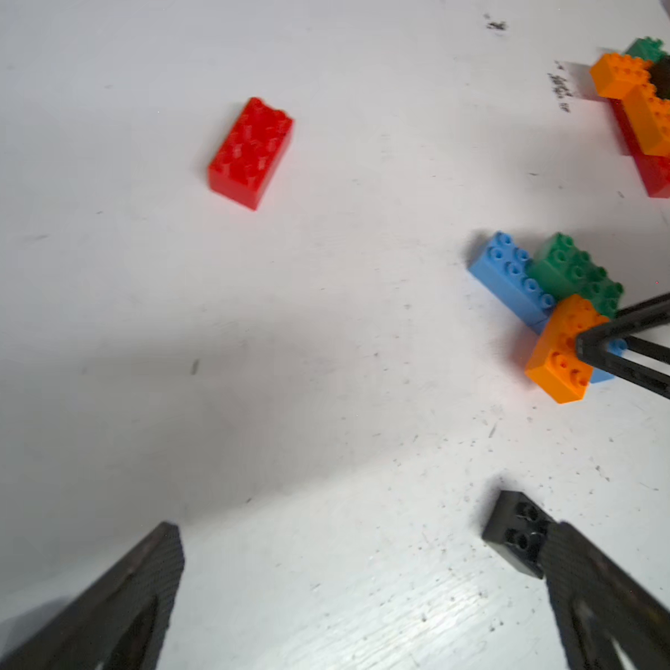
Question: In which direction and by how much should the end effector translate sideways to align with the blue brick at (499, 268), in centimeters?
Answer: right 9.9 cm

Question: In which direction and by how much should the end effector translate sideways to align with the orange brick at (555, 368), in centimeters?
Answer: right 12.0 cm

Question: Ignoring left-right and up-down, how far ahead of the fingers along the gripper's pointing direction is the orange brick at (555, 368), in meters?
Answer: 0.135 m

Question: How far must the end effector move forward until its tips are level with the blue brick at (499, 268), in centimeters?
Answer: 19.5 cm

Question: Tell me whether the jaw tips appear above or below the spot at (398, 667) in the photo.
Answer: above

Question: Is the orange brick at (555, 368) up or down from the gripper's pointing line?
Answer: down

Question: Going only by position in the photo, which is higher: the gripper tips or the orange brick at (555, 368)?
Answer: the orange brick at (555, 368)

